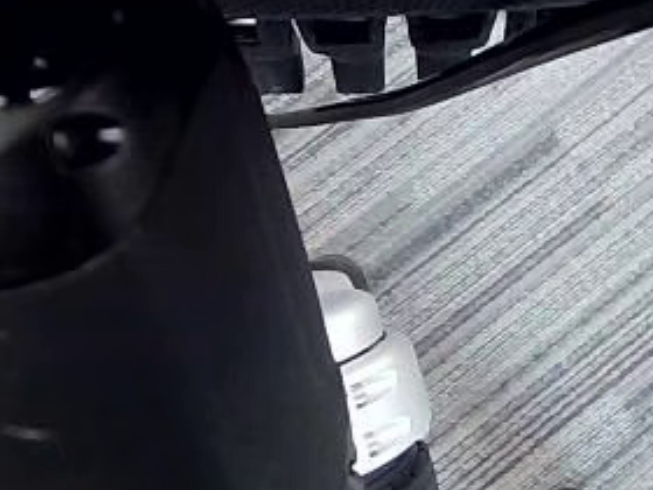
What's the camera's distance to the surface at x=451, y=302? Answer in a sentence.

That's 60.4 cm.

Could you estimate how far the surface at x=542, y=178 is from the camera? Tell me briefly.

Approximately 60.8 cm.

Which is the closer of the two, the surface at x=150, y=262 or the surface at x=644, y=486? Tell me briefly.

The surface at x=150, y=262, by the look of it.

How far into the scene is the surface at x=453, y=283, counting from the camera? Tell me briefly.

60.4 cm from the camera.

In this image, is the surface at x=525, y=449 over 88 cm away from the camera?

no

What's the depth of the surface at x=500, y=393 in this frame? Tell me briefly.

60.4 cm from the camera.

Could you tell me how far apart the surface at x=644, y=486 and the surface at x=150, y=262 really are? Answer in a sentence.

I'd say 65.5 cm.

